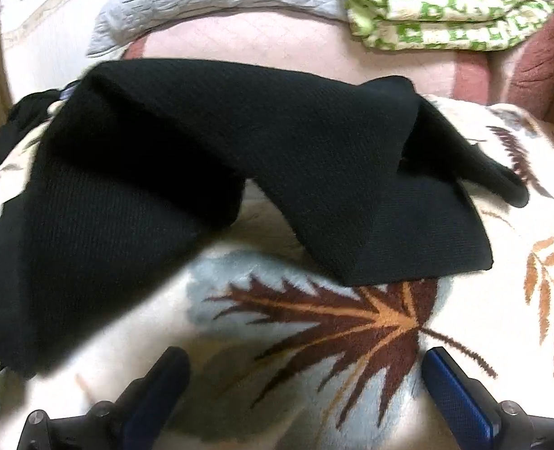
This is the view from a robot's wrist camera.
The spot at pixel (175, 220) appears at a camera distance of 12.0 cm.
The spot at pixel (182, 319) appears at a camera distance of 12.2 cm.
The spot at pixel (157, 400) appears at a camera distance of 7.4 cm.
